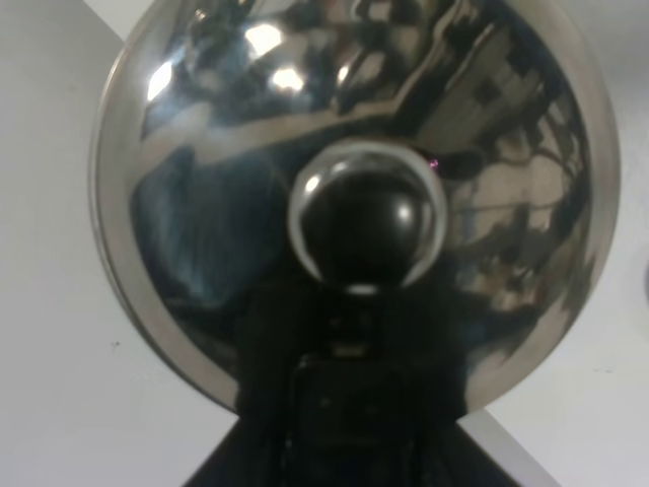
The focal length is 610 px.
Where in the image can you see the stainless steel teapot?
(354, 153)

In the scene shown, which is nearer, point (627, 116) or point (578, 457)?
point (627, 116)

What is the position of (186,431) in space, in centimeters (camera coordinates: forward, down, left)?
(36.0, 10.7, 8.4)

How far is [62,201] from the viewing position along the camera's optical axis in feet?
1.174

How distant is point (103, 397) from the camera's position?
0.343 meters

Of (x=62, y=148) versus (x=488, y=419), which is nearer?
(x=62, y=148)

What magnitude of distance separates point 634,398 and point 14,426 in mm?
325

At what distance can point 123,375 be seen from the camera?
0.351 metres

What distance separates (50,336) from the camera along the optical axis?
0.337m

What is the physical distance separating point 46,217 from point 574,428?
13.63 inches

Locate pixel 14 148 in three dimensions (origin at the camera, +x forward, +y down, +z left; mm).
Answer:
(352, -56, 178)

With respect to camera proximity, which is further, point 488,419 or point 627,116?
point 488,419

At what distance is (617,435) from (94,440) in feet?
0.989

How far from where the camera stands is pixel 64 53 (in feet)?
1.238

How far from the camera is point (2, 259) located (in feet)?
1.099

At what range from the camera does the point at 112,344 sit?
1.155 feet

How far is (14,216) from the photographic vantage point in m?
0.343

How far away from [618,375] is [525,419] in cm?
11.3
